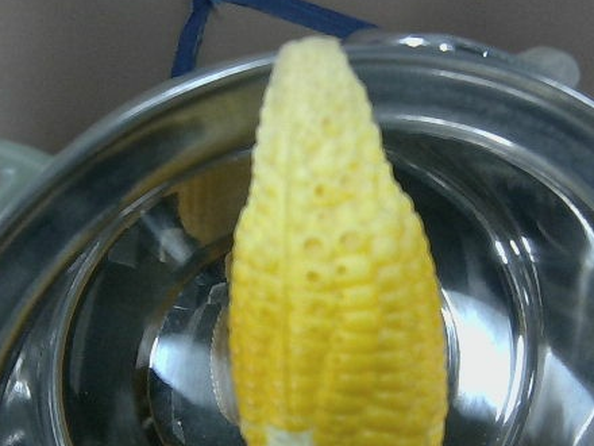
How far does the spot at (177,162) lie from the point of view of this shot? about 0.148 metres
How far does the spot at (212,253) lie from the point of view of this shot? about 0.235 metres
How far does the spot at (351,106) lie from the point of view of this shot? about 0.117 metres
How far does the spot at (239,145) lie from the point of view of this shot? about 0.153 metres
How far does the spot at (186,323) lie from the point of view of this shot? about 0.245 metres
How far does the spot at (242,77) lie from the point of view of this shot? about 0.139 metres
